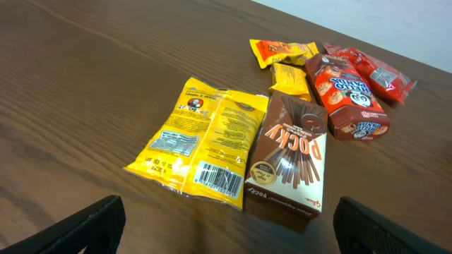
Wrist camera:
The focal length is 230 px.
To widen the gap between the red foil packet @ (391, 85) and the yellow packet @ (192, 158) by nudging only the yellow packet @ (192, 158), which side of the yellow packet @ (192, 158) do you touch, left or right, in the camera's view?
1) right
2) left
Answer:
1
Nudging the red foil packet @ (391, 85) sideways with fingers on its right side in the camera's view: toward the gripper or away from the gripper?
1) toward the gripper
2) away from the gripper
Answer:
1
